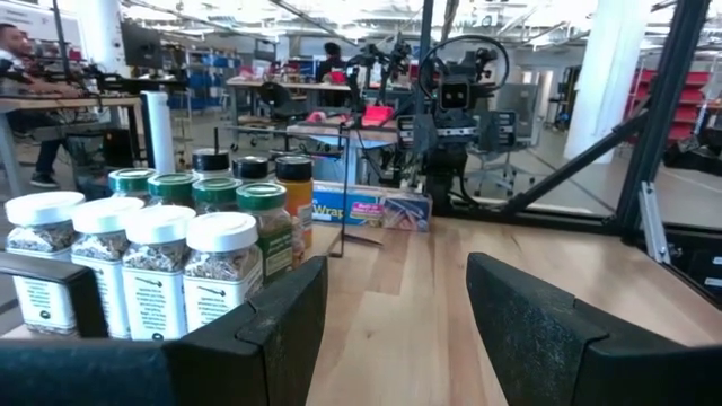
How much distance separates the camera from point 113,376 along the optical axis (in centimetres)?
3.5

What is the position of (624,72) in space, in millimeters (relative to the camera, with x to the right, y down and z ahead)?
(2615, -1339, 3619)

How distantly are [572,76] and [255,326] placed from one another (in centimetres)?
517.0

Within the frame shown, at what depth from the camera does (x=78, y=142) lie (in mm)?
3334

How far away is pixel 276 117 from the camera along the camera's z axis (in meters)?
4.426

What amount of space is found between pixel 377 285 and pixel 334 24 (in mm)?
4935

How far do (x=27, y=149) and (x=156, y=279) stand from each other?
4.459 m

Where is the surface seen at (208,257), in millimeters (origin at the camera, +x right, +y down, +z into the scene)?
(-102, 34, 239)

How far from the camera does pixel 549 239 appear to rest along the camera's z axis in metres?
0.662

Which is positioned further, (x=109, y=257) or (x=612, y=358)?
(x=109, y=257)

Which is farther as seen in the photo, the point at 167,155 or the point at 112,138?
the point at 112,138

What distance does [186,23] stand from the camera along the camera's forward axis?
15.567ft

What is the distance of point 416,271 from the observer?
51.9 centimetres

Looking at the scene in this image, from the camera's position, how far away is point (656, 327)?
1.370 ft

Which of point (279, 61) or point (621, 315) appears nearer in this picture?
point (621, 315)

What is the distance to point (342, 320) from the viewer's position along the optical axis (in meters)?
0.400

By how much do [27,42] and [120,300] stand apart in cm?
427.2

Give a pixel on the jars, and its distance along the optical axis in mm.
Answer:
(169, 259), 243 mm
